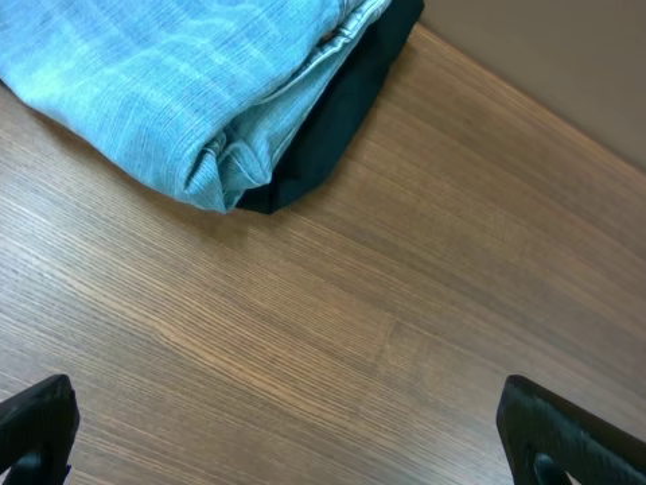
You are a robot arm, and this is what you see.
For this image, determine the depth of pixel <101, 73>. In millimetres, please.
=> 257 mm
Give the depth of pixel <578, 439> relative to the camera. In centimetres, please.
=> 7 cm
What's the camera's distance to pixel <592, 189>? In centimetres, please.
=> 47 cm
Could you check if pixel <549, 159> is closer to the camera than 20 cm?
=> No
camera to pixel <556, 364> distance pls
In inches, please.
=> 16 in
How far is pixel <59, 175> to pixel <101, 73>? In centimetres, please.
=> 9 cm
